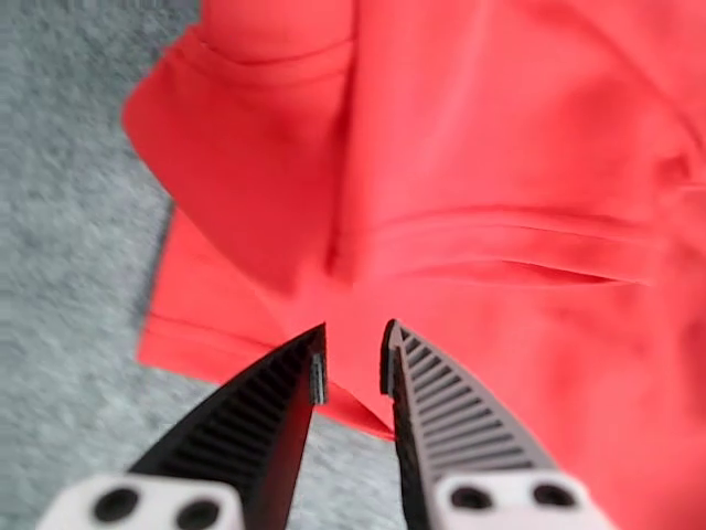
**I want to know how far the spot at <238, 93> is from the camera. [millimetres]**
approximately 152 mm

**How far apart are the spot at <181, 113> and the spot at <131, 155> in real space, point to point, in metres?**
approximately 0.021 m

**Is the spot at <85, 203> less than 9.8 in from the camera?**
yes

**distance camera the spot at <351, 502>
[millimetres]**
approximately 189 mm

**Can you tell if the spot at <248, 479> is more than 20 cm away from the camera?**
no

